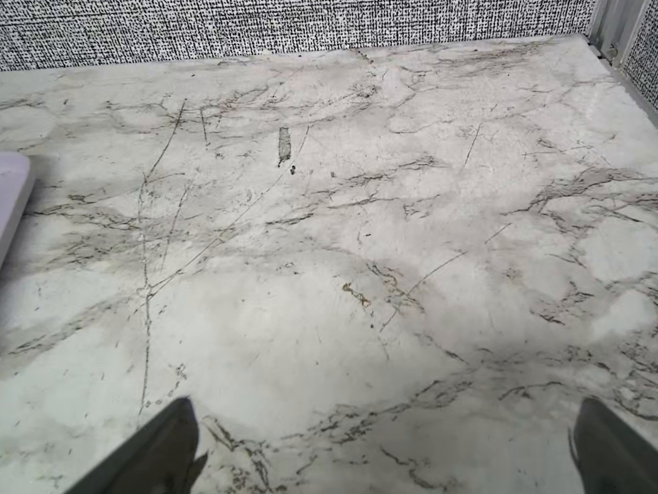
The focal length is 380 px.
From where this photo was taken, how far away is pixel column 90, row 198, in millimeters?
About 293mm.
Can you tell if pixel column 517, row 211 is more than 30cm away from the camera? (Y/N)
N.
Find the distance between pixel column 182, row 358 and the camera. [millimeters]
About 208mm.
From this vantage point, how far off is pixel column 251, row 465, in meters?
About 0.174m.
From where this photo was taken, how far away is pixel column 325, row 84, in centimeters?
About 34.6cm.
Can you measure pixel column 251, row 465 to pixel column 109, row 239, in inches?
About 6.5in.
